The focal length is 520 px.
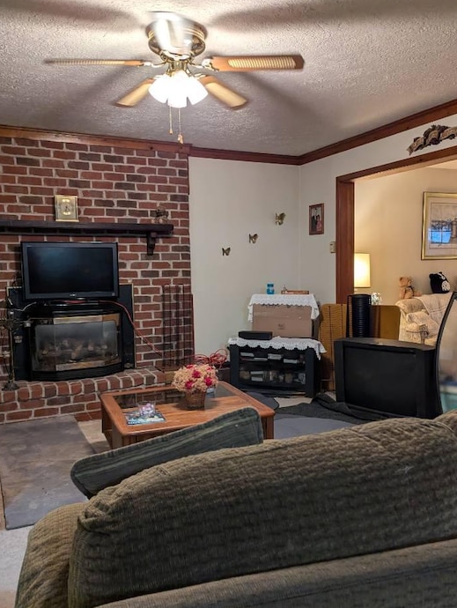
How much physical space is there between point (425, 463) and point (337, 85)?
2.91 meters

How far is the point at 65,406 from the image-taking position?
4.24 metres

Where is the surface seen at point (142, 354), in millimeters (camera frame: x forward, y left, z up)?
(4919, 805, -475)

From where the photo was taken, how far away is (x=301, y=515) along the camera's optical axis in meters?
0.85

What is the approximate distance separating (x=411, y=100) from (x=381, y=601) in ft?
11.7

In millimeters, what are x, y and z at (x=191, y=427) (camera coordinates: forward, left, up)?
(1197, 85, -284)

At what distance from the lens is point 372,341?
13.1ft

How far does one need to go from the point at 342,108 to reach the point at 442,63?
0.94m

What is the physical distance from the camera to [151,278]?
493cm

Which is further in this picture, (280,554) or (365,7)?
(365,7)

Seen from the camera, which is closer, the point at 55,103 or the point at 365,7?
the point at 365,7

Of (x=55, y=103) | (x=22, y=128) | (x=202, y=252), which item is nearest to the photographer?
(x=55, y=103)

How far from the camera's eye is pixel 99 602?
0.79 meters

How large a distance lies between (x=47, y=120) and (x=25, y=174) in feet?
1.80

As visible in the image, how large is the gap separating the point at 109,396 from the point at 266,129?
2.54m

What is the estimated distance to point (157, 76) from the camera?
2909mm

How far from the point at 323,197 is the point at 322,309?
1.13 m

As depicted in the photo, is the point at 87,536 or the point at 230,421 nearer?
the point at 87,536

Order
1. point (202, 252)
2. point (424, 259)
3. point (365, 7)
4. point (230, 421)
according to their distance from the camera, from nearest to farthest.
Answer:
1. point (230, 421)
2. point (365, 7)
3. point (202, 252)
4. point (424, 259)

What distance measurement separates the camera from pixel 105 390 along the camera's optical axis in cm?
436

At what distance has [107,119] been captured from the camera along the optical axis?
13.5 feet

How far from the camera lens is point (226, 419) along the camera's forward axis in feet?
3.88

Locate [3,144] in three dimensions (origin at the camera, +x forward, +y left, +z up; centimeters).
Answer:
(434, 182, 128)
